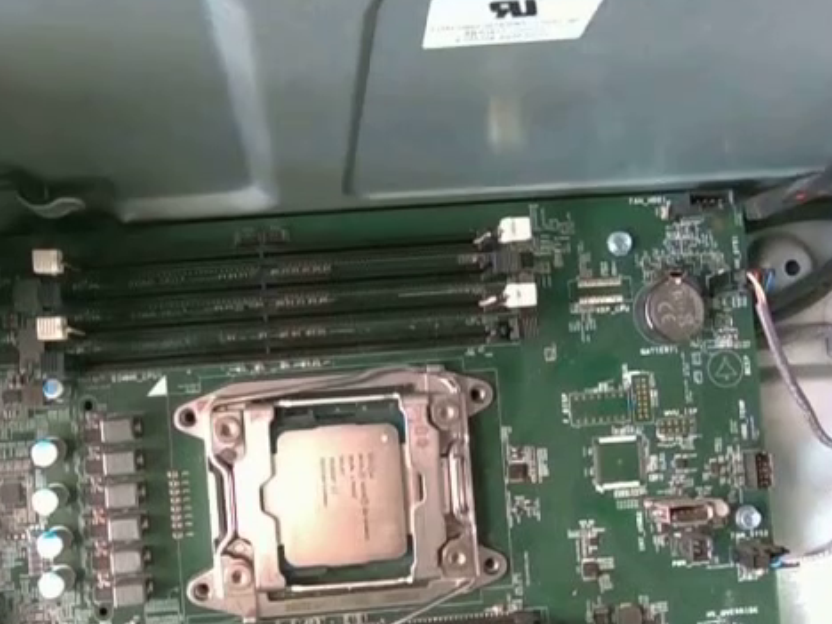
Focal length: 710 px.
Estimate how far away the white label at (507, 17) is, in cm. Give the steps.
Physical size: about 3.0 cm
Endpoints: (427, 23), (594, 12)
Apparent size = sqrt((594 - 427)^2 + (23 - 12)^2) = 167 px
Distance from the camera = focal length * physical size / apparent size = 710 * 3.0 / 167 = 12.8 cm
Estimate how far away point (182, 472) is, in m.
0.227
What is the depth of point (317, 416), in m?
0.226
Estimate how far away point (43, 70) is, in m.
0.138
